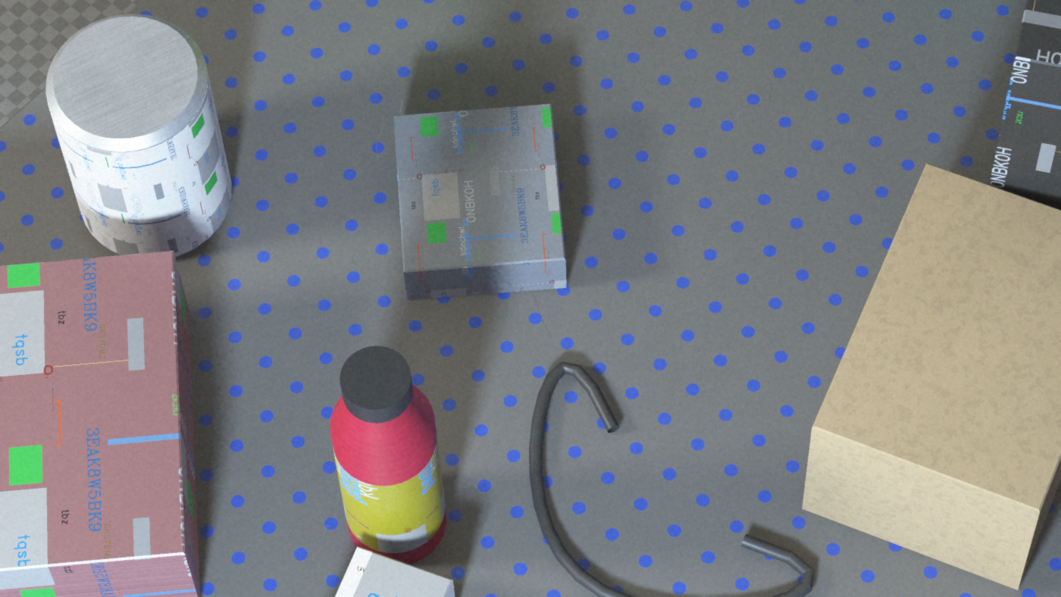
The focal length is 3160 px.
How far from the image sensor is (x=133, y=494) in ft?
4.58

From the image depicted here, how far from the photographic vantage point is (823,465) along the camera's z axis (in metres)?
1.40

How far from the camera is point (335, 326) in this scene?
4.923 feet

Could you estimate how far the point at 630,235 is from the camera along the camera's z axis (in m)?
1.52

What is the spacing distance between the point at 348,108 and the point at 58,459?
0.26m

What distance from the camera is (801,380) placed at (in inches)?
58.29

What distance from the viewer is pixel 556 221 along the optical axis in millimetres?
1491

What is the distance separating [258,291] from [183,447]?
0.12 m

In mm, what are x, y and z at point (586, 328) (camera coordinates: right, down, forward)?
(27, 14, 1497)

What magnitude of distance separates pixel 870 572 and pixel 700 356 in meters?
0.13

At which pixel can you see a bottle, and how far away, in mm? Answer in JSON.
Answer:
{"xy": [387, 457], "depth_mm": 1346}

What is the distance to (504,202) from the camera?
1.50m

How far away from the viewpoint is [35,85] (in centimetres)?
237.8

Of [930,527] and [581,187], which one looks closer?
[930,527]

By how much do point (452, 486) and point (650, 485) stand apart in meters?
0.09

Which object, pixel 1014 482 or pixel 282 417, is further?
pixel 282 417

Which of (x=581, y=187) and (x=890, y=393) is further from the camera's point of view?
(x=581, y=187)

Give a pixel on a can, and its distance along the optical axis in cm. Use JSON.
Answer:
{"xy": [140, 135], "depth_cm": 142.5}

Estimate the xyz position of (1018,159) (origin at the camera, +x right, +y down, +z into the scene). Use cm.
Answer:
(21.7, -6.2, 141.0)
